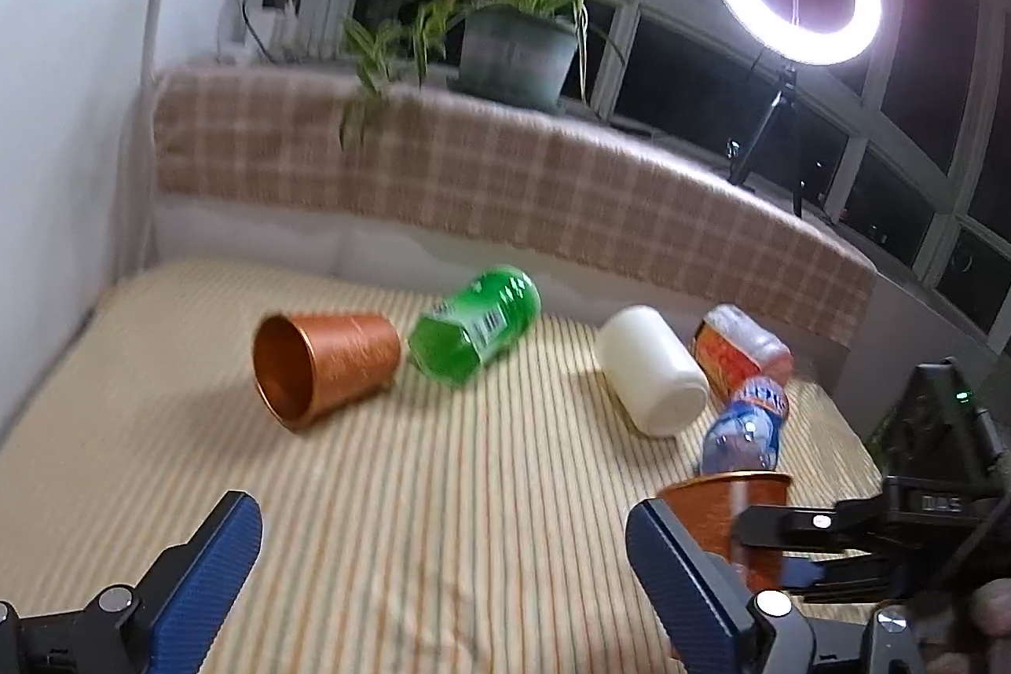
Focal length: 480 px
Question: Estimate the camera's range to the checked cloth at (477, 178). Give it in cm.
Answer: 44.0 cm

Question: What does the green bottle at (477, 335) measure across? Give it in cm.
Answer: 6.0 cm

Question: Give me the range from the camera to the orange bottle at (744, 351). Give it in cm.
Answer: 40.9 cm

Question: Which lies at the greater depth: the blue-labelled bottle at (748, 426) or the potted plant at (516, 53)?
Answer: the potted plant

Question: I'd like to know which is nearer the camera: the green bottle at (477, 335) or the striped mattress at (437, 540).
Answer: the striped mattress

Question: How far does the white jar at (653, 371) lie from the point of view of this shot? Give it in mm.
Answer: 349 mm

